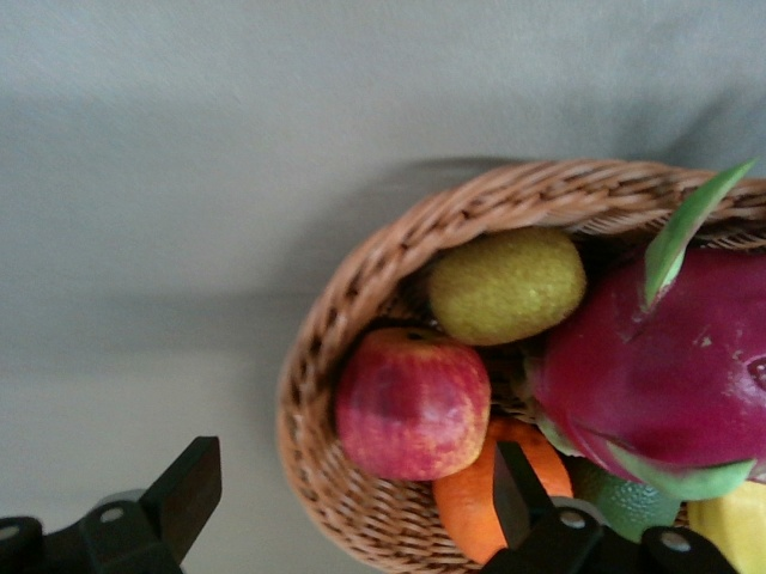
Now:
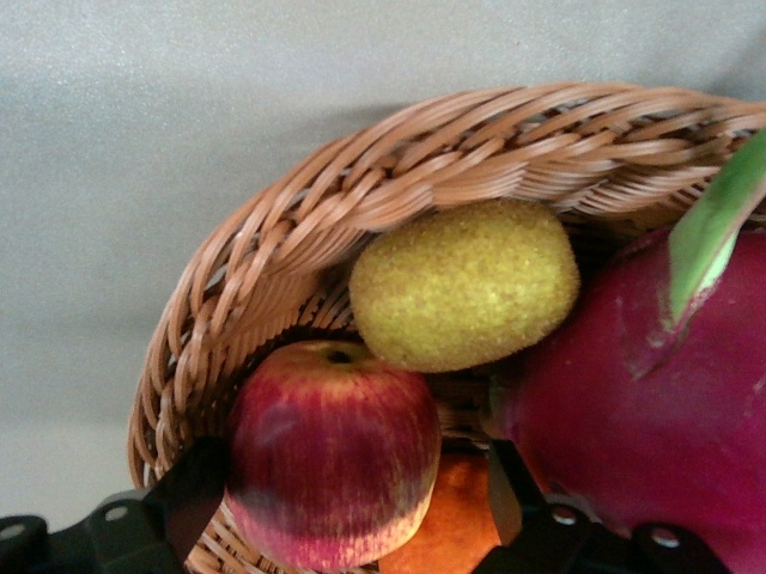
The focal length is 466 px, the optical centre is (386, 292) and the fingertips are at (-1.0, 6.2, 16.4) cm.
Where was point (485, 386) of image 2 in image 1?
[516, 361]
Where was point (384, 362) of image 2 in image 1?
[454, 339]
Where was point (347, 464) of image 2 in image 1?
[437, 402]
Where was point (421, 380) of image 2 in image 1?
[477, 352]
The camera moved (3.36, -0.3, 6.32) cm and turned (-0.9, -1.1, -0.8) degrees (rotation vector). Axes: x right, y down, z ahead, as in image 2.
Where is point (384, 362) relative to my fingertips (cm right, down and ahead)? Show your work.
In image 1: (454, 339)
Lens distortion: small
Corrected for the turn = (454, 339) rotated by (0.9, 1.1, 0.8) degrees = (462, 333)
Disparity in x = 462 - 384 = 78 px
Pixels from centre = 462 - 386 = 76 px
Depth = (focal length * move right - pixels from centre * move ahead) / disparity = (466 * 3.36 - 76 * 6.32) / 78 = (1565.76 - 480.32) / 78 = 1085.44 / 78 = 13.9 cm
Right of the camera = (x - centre x) * depth / focal length = (384 - 386) * 13.9 / 466 = -0.1 cm
Down from the camera = (y - centre y) * depth / focal length = (362 - 292) * 13.9 / 466 = 2.1 cm
From the fingertips = (right, down, depth) - fingertips = (-0.1, 2.1, 13.9) - (-1.0, 6.2, 16.4) = (0.9, -4.1, -2.5) cm
Would the fingertips close on that exact spot? no
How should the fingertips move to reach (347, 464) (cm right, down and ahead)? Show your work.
In image 1: (437, 402)
Lens distortion: small
Corrected for the turn = (437, 402) rotated by (0.9, 1.1, 0.8) degrees = (444, 395)
Disparity in x = 444 - 347 = 97 px
Pixels from centre = 444 - 386 = 58 px
Depth = (focal length * move right - pixels from centre * move ahead) / disparity = (466 * 3.36 - 58 * 6.32) / 97 = (1565.76 - 366.56) / 97 = 1199.2 / 97 = 12.4 cm
Right of the camera = (x - centre x) * depth / focal length = (347 - 386) * 12.4 / 466 = -1.0 cm
Down from the camera = (y - centre y) * depth / focal length = (464 - 292) * 12.4 / 466 = 4.6 cm
From the fingertips = (right, down, depth) - fingertips = (-1.0, 4.6, 12.4) - (-1.0, 6.2, 16.4) = (0.0, -1.6, -4.0) cm
Would the fingertips close on that exact spot? no
